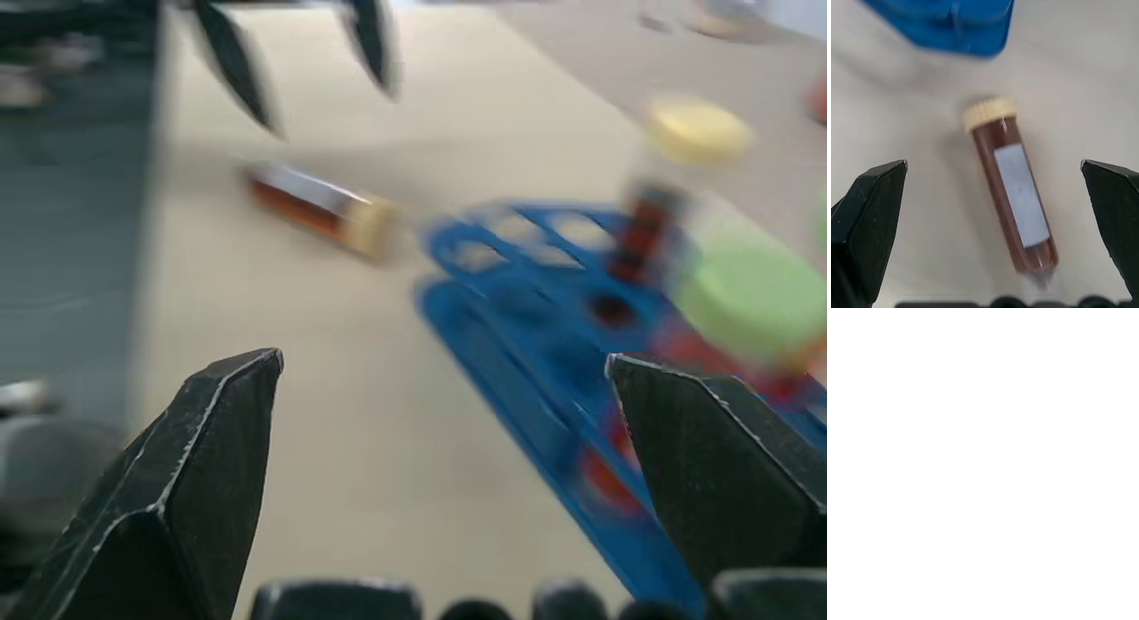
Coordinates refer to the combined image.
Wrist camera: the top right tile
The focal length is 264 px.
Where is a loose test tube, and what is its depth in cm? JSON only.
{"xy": [1012, 199], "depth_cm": 15.5}
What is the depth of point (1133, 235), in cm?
7.3
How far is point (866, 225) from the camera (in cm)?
6.6
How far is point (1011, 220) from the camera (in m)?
0.154
